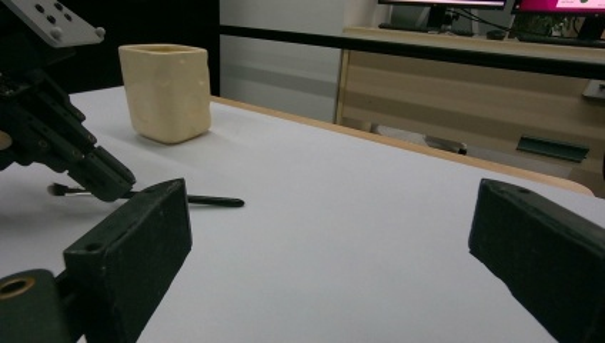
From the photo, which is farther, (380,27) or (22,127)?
(380,27)

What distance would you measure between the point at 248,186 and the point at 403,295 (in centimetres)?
17.3

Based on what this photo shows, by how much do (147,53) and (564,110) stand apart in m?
1.372

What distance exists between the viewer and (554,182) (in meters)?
0.403

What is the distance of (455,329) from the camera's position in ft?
0.578

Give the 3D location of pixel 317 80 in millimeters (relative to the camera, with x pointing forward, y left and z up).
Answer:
(1557, -78, 454)

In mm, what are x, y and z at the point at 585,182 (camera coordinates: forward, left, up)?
(1174, -1082, -42)

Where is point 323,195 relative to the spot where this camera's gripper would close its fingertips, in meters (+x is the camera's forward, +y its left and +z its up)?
(0.191, -0.012, -0.017)

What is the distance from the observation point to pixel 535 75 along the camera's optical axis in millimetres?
1120

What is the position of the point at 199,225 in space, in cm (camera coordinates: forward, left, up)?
(24.8, 8.2, -4.3)

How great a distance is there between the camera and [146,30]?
4.737 ft

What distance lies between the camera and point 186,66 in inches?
14.09

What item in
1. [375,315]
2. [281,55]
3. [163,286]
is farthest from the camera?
[281,55]

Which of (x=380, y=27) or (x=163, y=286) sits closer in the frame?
(x=163, y=286)

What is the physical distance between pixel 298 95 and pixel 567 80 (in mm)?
1102

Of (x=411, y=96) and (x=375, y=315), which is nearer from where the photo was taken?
(x=375, y=315)

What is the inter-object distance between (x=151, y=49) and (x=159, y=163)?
16.5 centimetres

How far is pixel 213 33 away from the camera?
152.2cm

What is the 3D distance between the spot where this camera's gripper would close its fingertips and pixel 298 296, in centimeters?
10.6

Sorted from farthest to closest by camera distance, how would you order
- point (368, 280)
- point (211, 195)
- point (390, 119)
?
point (390, 119)
point (211, 195)
point (368, 280)

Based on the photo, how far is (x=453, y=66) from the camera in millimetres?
1259

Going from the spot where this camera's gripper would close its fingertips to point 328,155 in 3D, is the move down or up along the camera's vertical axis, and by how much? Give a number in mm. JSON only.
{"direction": "up", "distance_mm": 27}

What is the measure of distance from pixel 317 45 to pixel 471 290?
1.127 m

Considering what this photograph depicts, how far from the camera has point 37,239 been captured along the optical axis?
0.220m

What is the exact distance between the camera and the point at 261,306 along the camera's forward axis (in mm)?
183

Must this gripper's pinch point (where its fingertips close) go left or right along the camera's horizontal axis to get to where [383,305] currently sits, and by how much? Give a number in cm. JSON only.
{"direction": "right", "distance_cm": 4.1}

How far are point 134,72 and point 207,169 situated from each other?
0.471 ft
